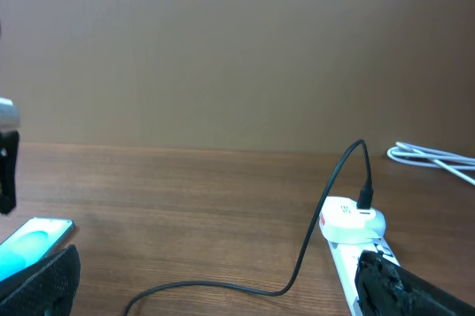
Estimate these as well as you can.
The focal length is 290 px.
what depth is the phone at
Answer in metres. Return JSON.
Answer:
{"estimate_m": 0.358}
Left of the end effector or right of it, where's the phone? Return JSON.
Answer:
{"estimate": "left"}
